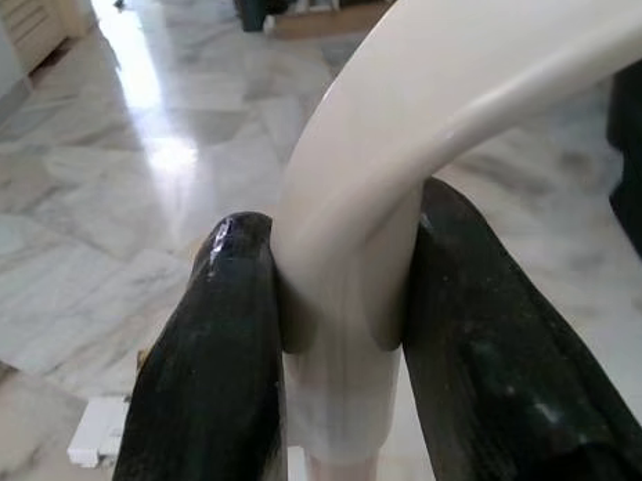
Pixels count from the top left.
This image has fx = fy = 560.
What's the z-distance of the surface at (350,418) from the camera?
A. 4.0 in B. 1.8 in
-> A
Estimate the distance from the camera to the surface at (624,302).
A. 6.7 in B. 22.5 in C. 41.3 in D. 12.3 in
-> C
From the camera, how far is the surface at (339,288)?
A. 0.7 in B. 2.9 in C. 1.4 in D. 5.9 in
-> B
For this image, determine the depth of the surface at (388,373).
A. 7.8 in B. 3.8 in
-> B
